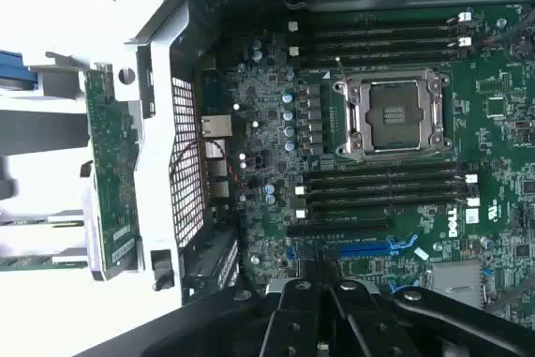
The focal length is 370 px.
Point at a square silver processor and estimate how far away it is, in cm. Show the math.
Position in the image: (394, 122)
Edges: (345, 117), (441, 113)
Size in pixels = √((441 - 345)² + (117 - 113)²) = 96 px
Real size ≈ 8.4 cm
Distance from the camera = focal length × real size / size in pixels = 370 × 8.4 / 96 = 32.4 cm
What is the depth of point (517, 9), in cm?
32.0
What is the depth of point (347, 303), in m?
0.10
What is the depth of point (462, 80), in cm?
32.3
